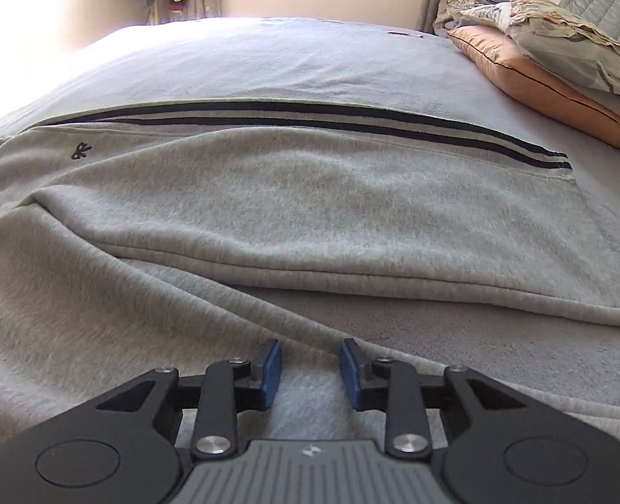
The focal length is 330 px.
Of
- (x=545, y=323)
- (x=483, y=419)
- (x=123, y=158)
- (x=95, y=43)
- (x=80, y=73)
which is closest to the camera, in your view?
(x=483, y=419)

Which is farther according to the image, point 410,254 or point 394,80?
point 394,80

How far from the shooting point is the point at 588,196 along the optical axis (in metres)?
0.27

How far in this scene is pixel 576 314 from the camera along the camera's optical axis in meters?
0.17

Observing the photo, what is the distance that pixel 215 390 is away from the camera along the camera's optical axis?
0.07 m

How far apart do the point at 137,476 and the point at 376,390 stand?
0.217ft

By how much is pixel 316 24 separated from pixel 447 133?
0.99 m

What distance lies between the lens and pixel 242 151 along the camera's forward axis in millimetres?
280

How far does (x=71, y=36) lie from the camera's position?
4.656 feet

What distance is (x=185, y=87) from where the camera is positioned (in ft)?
1.47

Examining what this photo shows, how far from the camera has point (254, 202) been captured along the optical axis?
0.24m

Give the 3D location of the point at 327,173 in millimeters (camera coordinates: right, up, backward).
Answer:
(13, 62, -258)

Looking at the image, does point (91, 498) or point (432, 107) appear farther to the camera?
point (432, 107)

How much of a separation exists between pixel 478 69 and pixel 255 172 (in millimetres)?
735

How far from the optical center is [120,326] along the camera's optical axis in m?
0.15

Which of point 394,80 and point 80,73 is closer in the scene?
point 394,80

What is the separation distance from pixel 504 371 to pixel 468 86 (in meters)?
0.56

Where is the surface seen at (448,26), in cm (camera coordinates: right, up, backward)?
(75.7, 125.3, -141.5)

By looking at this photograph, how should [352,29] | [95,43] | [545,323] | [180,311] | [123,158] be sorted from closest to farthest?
[180,311] → [545,323] → [123,158] → [352,29] → [95,43]

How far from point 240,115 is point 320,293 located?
23.7cm

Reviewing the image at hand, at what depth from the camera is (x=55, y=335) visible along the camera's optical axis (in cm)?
14.9

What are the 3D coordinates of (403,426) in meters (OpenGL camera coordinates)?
(0.019, -0.035, -0.060)

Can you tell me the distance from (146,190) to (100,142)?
147 mm
